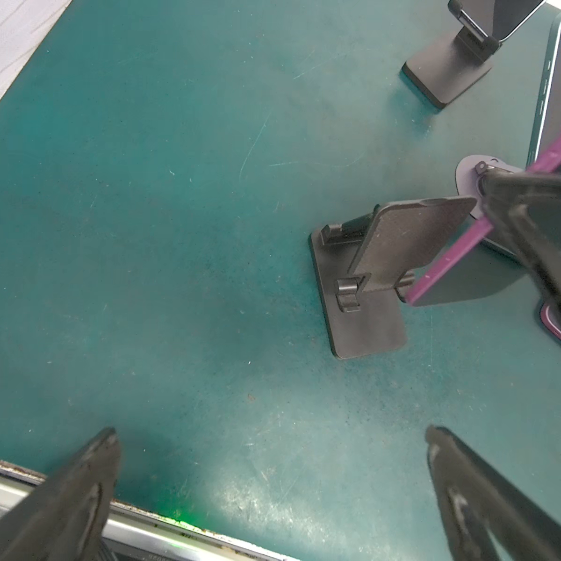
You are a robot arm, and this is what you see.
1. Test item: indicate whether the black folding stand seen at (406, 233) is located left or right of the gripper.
right
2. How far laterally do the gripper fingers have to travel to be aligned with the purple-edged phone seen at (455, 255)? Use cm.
right by 9.3 cm
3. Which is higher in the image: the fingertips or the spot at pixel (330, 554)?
the fingertips
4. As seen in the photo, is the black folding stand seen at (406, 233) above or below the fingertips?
above
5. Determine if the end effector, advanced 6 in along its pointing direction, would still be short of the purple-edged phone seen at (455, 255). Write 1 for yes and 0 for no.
0
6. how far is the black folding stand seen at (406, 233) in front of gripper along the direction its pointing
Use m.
about 0.125 m
